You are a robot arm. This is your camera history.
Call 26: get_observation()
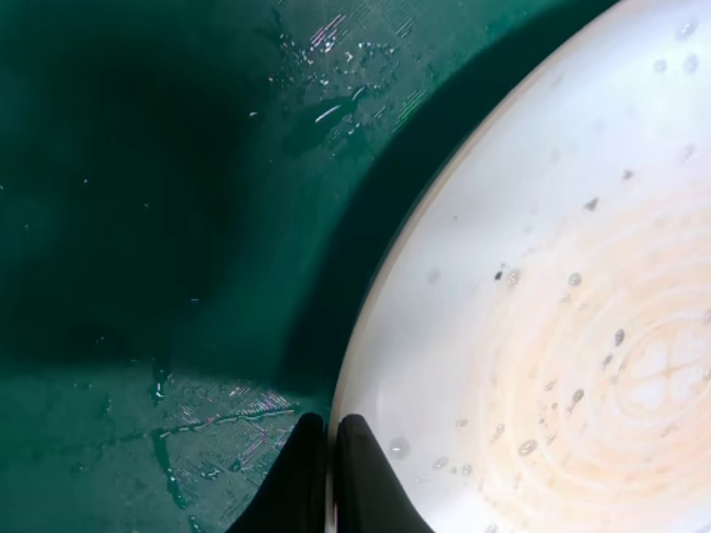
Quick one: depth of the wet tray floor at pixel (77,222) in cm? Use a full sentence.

Along the camera's viewing axis, the wet tray floor at pixel (77,222) is 8.3 centimeters out.

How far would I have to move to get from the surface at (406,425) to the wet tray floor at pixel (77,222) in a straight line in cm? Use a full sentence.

Measured point to point, the surface at (406,425) and the wet tray floor at pixel (77,222) are 8.0 centimeters apart.

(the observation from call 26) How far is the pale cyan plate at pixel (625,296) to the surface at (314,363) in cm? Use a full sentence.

The distance of the pale cyan plate at pixel (625,296) from the surface at (314,363) is about 7.3 centimeters.

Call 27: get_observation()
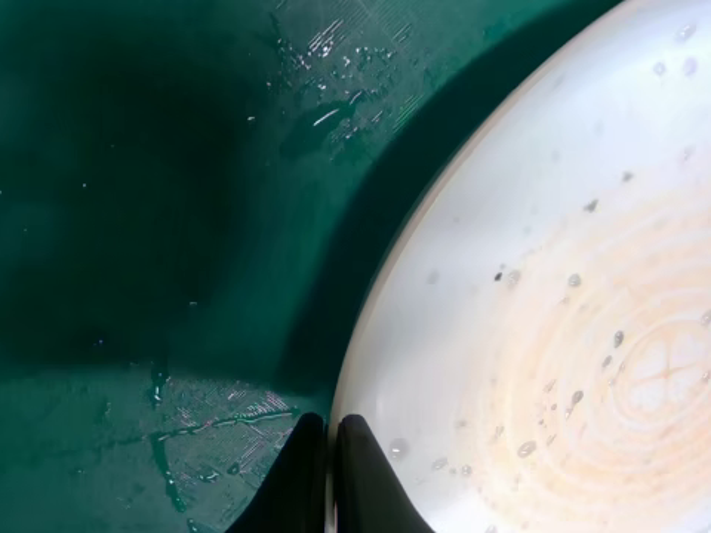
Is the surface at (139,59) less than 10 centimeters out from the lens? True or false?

true

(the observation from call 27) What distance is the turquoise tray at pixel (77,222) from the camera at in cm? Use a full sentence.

The estimated depth of the turquoise tray at pixel (77,222) from the camera is 8.3 centimeters.

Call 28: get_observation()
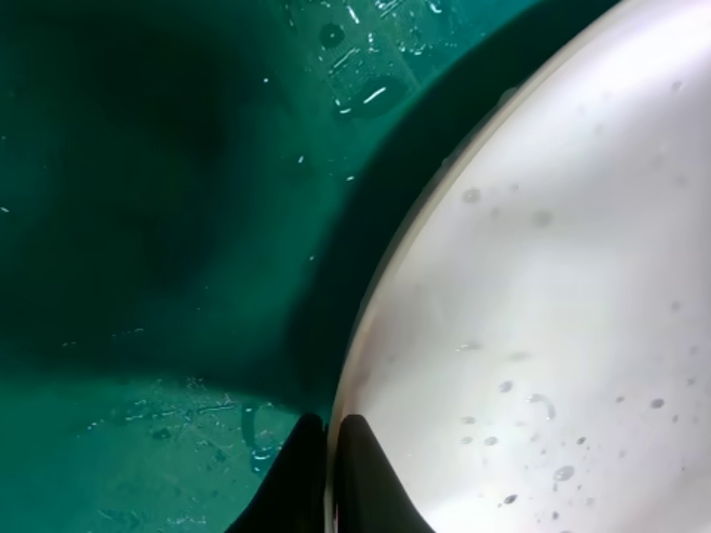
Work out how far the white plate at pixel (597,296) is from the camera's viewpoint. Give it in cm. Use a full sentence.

As far as I can tell, the white plate at pixel (597,296) is 11.2 centimeters from the camera.

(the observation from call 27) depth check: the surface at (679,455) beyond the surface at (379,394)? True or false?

true

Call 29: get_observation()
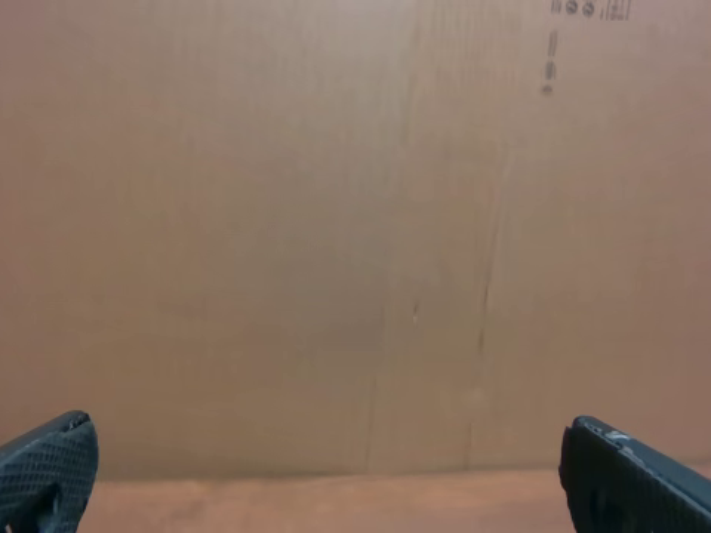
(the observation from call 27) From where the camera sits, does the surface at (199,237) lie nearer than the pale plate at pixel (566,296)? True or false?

true

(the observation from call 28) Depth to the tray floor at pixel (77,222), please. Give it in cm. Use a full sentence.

The depth of the tray floor at pixel (77,222) is 7.9 centimeters.

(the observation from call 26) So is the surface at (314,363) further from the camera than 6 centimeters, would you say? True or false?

true

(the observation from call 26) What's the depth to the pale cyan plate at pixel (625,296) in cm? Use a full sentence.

The pale cyan plate at pixel (625,296) has a depth from the camera of 11.3 centimeters.

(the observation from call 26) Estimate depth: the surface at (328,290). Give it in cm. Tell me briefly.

The surface at (328,290) sits 9.9 centimeters from the camera.

